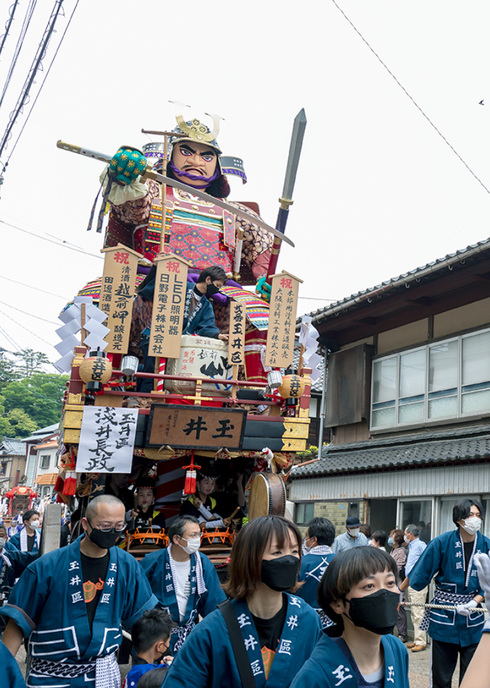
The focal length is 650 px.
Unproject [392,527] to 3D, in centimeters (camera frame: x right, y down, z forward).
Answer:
(265, 329, 1161)

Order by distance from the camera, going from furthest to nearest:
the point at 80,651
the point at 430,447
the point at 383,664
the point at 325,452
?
the point at 325,452 → the point at 430,447 → the point at 80,651 → the point at 383,664

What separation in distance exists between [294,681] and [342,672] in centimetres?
15

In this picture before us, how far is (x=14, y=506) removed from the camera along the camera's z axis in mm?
27516

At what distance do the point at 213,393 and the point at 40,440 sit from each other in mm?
41022

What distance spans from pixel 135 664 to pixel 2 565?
4.10m

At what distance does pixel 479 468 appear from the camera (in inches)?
372

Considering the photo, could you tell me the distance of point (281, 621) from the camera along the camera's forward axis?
247 cm

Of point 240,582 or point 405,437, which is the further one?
point 405,437

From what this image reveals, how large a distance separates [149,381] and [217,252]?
6.91 ft

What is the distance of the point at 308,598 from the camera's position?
477cm

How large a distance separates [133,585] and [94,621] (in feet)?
1.00

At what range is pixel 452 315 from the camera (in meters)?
11.5

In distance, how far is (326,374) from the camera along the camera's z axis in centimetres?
1478

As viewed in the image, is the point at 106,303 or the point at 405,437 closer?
the point at 106,303

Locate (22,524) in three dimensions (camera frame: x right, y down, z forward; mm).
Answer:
(-3253, 2641, 9461)

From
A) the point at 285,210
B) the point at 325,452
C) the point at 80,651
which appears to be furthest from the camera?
the point at 325,452

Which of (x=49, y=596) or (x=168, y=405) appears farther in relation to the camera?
(x=168, y=405)

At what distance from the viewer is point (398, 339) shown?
504 inches

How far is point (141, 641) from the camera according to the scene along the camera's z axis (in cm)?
372

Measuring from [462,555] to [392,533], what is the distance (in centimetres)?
492

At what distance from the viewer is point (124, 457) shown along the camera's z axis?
671 cm

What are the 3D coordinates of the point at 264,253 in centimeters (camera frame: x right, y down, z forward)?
(30, -141, 1007)
